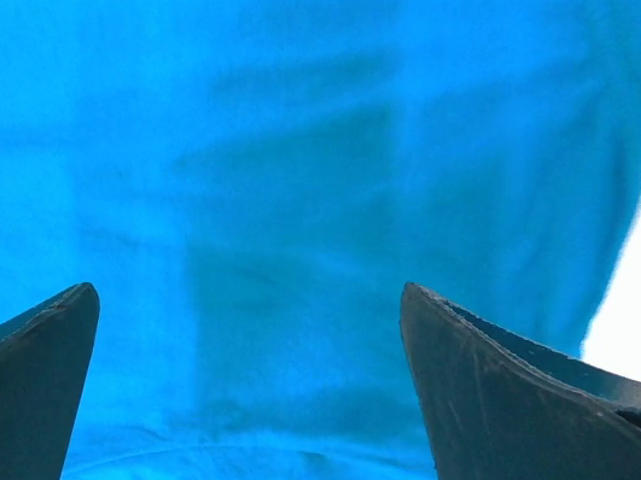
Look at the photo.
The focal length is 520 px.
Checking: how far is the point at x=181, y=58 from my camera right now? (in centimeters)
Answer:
18.2 centimeters
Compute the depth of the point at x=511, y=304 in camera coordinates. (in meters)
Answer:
0.182 meters
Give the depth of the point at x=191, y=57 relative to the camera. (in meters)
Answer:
0.182 meters
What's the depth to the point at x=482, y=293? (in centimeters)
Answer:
18.2 centimeters
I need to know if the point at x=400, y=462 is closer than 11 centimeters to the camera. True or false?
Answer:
false
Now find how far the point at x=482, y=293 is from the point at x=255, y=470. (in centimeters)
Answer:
10.2 centimeters
